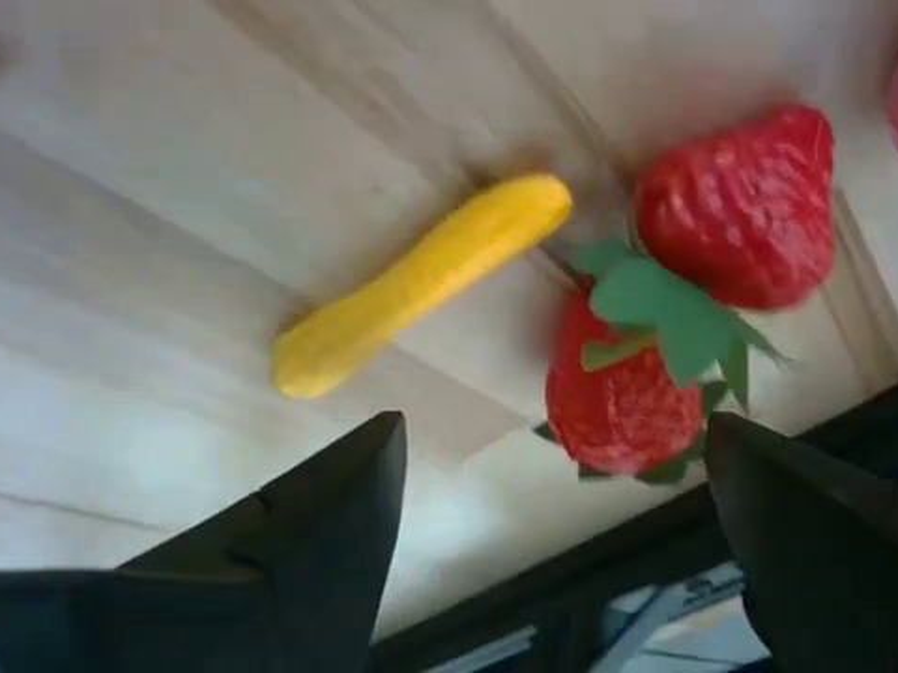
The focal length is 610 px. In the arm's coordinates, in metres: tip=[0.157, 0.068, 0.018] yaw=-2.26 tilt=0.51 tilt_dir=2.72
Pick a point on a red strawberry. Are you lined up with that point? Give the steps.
Red strawberry: at (732, 199)
Spot straight below the gripper: (556, 361)
Error right in the image ≈ 0.027 m
Error up in the image ≈ 0.034 m
Image right, in the arm's axes = (cos(yaw), sin(yaw)) = (cos(-2.26), sin(-2.26)) = (-0.636, -0.772)
Image up, in the arm's axes = (-sin(yaw), cos(yaw)) = (0.772, -0.636)
Move = error right × image right + error up × image up = 0.027 × (-0.636, -0.772) + 0.034 × (0.772, -0.636) = (0.009, -0.042) m
Target = tip + move = (0.157, 0.068) + (0.009, -0.042) = (0.166, 0.026) m
Distance to move = √(0.009² + (-0.042)²) = 0.043 m
Lined up (within 0.02 m)? 0.043 ≥ 0.02, so no
